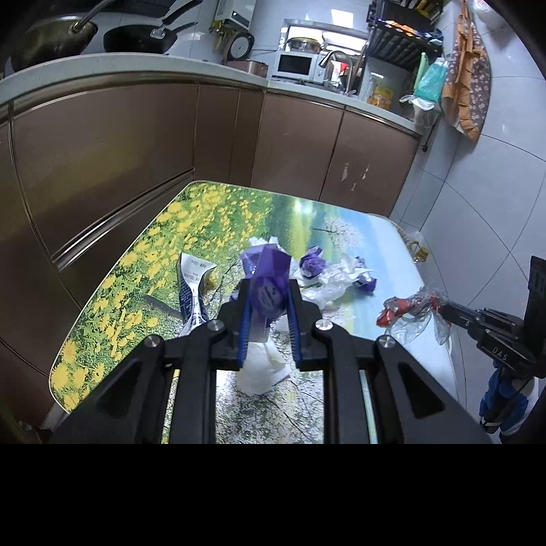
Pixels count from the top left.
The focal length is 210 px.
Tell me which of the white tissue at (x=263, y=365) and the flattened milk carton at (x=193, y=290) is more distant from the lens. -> flattened milk carton
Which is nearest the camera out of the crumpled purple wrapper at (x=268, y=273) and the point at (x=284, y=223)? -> crumpled purple wrapper at (x=268, y=273)
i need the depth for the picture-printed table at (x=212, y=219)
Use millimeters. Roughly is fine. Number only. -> 418
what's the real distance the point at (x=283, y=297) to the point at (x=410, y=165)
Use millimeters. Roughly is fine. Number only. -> 1204
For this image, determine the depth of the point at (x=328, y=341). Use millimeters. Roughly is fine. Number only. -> 67
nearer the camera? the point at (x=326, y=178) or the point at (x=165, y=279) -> point at (x=165, y=279)
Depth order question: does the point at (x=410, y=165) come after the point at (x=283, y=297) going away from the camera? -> Yep
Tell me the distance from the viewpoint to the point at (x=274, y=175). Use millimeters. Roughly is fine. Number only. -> 1257
